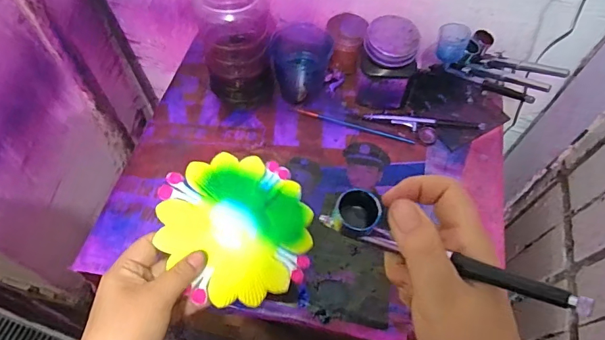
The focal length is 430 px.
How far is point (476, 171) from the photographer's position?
1.690 ft

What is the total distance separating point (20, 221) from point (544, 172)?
2.450 ft

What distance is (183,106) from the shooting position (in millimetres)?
561

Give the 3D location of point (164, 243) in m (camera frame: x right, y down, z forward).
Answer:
(-0.114, 0.060, 0.349)

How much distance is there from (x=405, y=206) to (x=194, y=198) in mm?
204

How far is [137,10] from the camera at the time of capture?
2.138 ft

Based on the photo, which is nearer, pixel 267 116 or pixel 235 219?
pixel 235 219

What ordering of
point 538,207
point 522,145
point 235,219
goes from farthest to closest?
1. point 522,145
2. point 538,207
3. point 235,219

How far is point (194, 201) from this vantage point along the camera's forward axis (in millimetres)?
363

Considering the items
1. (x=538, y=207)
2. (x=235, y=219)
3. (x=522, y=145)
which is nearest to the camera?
(x=235, y=219)

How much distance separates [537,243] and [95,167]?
715 millimetres

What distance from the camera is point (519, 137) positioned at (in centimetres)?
67.8

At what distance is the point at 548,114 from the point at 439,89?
0.173 metres

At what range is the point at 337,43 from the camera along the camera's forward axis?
1.787 ft

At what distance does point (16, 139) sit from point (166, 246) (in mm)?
357

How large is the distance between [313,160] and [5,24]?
0.399 meters

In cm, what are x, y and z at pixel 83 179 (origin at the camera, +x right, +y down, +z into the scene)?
(-37.7, 1.6, 73.3)

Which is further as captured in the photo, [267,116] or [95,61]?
[95,61]

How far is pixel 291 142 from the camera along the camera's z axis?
53.4cm

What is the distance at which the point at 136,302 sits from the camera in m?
0.299

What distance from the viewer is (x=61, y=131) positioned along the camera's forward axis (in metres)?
0.646

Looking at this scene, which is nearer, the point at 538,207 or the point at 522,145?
the point at 538,207

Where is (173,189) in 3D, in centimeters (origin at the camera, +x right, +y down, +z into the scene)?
(-10.9, 1.7, 36.2)
